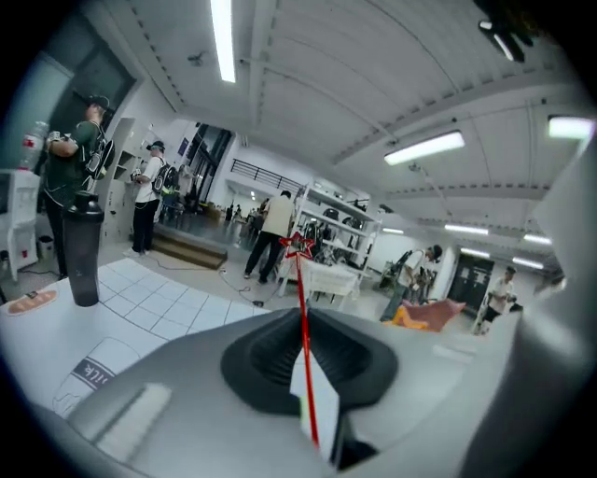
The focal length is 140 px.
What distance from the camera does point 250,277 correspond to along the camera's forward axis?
92.48 inches

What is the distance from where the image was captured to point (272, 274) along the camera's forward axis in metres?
2.79

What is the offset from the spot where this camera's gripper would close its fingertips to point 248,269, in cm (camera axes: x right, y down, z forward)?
(-95.7, 47.4, 221.9)

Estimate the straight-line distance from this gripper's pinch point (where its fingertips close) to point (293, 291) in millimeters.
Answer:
2437

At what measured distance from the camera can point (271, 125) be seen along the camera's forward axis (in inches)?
93.47

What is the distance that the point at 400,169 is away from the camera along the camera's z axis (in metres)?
2.43

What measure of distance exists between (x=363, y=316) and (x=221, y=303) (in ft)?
8.42

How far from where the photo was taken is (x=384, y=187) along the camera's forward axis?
3.45 meters

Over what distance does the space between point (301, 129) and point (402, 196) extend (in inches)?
118.59

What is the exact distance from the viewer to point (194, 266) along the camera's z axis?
1.90 meters

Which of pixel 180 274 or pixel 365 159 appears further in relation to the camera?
pixel 365 159

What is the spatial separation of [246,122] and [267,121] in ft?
1.44

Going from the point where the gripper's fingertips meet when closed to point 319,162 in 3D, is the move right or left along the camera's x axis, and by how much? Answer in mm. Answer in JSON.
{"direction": "right", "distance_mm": 371}

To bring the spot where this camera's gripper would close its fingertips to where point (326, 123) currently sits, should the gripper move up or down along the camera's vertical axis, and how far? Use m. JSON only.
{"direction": "up", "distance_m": 2.028}

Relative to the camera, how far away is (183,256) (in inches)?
74.90

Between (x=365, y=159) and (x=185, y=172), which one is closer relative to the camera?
(x=365, y=159)

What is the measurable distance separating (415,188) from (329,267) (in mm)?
3170

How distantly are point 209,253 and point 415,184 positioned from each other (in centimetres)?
466.4

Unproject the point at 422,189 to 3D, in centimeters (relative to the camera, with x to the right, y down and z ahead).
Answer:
(287.9, -121.5, 269.5)

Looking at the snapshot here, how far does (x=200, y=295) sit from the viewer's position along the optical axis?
33.7 cm

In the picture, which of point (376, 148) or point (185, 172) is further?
point (185, 172)

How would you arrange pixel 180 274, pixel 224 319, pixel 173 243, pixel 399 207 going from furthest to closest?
pixel 399 207
pixel 173 243
pixel 180 274
pixel 224 319

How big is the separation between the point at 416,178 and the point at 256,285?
385.5 cm

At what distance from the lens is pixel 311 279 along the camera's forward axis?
4.249ft

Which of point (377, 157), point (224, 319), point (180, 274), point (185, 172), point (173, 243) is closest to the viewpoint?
point (224, 319)

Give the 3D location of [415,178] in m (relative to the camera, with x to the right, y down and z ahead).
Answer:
(2.479, -1.334, 2.471)

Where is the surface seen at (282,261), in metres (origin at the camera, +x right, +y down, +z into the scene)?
(-0.320, 0.350, 2.123)
